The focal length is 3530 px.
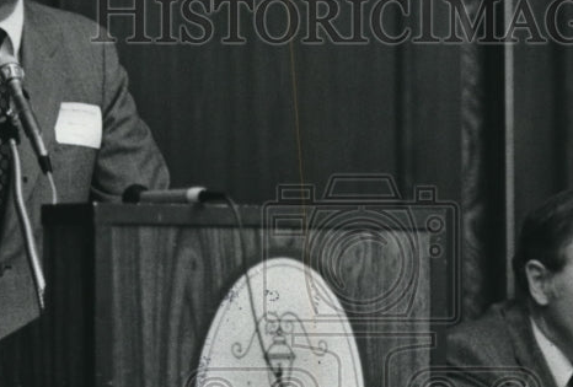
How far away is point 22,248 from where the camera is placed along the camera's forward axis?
27.2 feet

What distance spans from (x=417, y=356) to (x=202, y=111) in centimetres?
79

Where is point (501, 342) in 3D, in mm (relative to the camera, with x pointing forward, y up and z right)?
(8474, -358, 516)

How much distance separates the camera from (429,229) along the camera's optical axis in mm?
8463

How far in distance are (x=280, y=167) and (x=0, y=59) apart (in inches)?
28.2

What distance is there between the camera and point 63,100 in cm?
844

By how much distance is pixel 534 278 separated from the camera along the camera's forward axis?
8512 mm

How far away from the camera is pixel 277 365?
27.2ft

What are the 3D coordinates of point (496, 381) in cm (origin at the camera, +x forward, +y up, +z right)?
(847, -45, 50)

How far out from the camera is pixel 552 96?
8.54m

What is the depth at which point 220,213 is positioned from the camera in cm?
787

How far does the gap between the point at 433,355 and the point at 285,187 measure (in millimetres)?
535

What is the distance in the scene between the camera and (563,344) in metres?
8.50

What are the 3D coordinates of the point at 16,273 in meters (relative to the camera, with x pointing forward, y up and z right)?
(8.23, -0.19, -0.63)

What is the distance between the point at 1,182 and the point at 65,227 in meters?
0.81

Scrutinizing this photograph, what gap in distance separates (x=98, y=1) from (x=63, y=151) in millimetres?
380

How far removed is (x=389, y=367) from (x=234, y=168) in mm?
608

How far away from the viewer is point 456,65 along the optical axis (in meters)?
8.53
